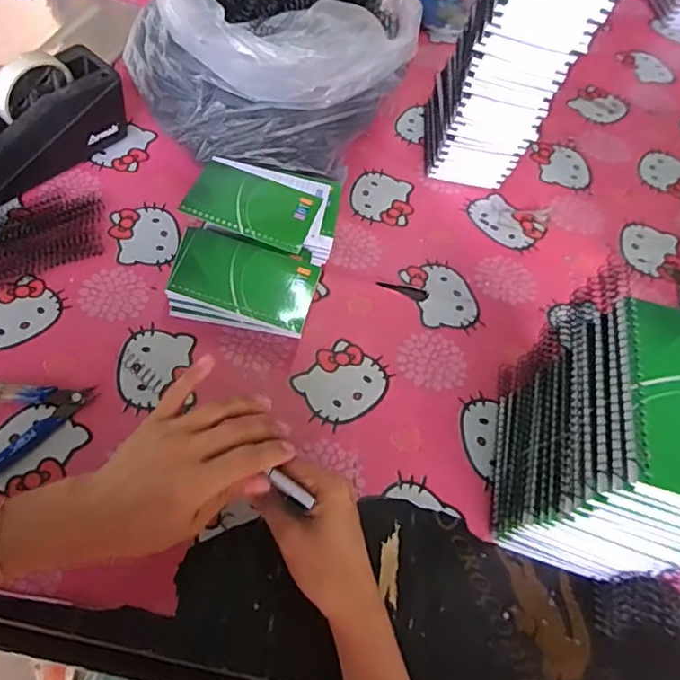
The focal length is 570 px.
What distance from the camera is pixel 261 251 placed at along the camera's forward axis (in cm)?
55.3

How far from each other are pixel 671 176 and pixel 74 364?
2.551 ft

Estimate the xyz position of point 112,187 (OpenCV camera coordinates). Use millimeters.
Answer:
(-259, -175, 603)

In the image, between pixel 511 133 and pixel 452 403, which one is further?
pixel 511 133

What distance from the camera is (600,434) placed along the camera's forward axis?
1.270ft

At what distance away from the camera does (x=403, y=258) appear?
64.0 cm

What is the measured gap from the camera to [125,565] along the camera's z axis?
1.419 feet

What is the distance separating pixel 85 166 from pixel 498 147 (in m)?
0.477

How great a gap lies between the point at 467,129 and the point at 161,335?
40.7cm

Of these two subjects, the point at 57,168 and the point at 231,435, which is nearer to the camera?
the point at 231,435

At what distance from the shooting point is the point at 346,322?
1.909 feet

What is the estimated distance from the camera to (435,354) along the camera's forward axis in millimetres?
588

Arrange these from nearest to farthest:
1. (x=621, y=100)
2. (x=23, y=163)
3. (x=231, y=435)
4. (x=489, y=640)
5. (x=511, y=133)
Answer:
1. (x=231, y=435)
2. (x=489, y=640)
3. (x=23, y=163)
4. (x=511, y=133)
5. (x=621, y=100)

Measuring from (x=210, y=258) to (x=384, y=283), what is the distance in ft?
0.632

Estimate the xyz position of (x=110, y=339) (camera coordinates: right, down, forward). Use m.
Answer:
(-0.220, -0.001, 0.517)

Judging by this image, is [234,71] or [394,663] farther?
[234,71]

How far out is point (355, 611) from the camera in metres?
0.402

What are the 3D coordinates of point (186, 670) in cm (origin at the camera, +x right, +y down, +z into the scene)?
(-11.4, 23.8, 42.6)

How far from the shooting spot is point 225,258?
1.756 ft

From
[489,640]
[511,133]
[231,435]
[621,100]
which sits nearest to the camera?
[231,435]

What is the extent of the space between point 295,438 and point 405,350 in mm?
148

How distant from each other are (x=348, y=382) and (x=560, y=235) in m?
0.333

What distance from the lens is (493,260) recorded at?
663mm
